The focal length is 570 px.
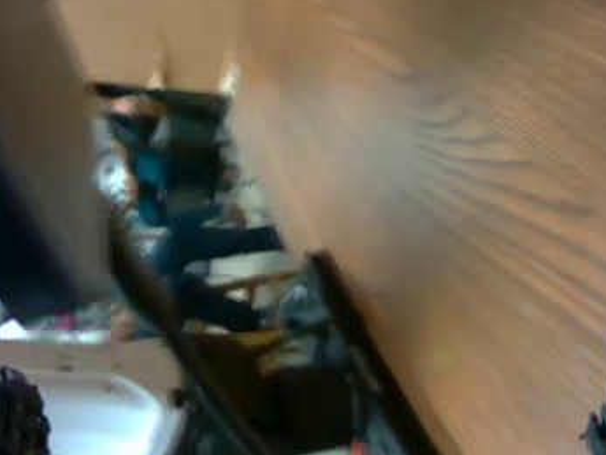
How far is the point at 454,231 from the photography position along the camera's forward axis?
0.358 metres

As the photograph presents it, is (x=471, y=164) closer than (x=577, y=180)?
No

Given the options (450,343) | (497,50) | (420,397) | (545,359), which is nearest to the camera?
(545,359)

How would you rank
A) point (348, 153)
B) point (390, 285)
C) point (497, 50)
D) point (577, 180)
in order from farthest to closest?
point (348, 153) > point (390, 285) > point (497, 50) > point (577, 180)

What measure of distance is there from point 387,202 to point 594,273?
191mm

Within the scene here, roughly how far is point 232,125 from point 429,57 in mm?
483

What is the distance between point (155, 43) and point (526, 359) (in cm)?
67.1

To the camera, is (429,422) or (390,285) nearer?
(429,422)

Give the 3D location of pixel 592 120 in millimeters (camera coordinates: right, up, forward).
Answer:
(137, 50, 259)

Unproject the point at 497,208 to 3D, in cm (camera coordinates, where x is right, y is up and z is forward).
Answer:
(11.2, 1.1, 32.0)

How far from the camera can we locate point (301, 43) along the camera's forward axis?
58.8cm

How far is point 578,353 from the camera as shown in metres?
0.271

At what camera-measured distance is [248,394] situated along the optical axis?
1.244ft

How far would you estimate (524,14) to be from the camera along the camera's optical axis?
297 millimetres

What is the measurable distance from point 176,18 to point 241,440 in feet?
2.006

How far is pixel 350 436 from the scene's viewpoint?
1.344 feet

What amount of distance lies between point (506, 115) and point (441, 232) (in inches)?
3.60

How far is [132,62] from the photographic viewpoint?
794mm

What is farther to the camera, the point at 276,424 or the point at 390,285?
the point at 390,285

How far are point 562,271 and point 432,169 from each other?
12.3cm

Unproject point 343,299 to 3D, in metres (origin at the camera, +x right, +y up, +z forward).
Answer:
(0.035, -0.061, 0.491)

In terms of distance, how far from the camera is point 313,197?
1.843ft

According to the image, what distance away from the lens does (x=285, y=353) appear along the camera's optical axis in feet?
1.487
